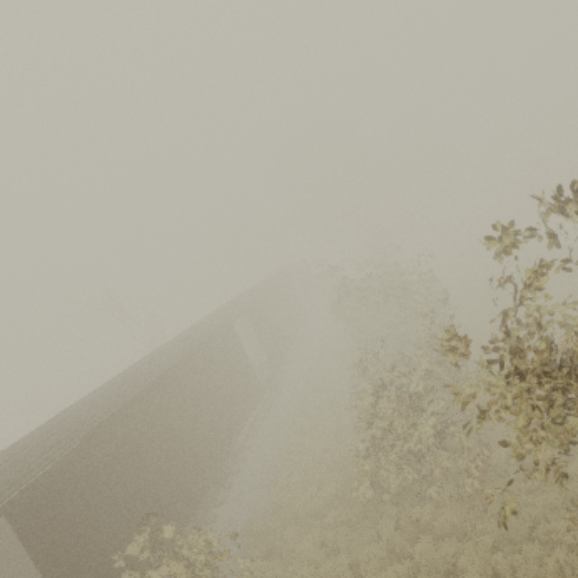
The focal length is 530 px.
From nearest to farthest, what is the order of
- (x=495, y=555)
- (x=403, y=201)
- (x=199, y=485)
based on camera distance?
(x=495, y=555), (x=199, y=485), (x=403, y=201)

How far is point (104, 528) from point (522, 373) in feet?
32.1

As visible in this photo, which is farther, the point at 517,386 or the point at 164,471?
the point at 164,471

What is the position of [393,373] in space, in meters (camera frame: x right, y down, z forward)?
(2.67, 2.15, 13.14)

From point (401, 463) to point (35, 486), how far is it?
26.4ft

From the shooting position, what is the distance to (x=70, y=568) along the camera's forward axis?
1023 cm

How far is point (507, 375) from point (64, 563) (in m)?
9.06

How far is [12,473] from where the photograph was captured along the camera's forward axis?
35.6 feet

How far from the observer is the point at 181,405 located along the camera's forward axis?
16851 mm

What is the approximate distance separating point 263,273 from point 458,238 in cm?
2793

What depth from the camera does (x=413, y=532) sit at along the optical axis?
1160 centimetres

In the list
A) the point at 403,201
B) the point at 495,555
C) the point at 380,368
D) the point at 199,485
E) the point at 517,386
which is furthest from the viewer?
the point at 403,201

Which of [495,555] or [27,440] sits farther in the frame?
[27,440]

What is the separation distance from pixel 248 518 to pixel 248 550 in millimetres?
1660

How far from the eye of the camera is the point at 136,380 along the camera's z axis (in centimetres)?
1642

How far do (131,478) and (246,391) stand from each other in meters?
9.59

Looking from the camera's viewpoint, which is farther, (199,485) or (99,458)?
(199,485)
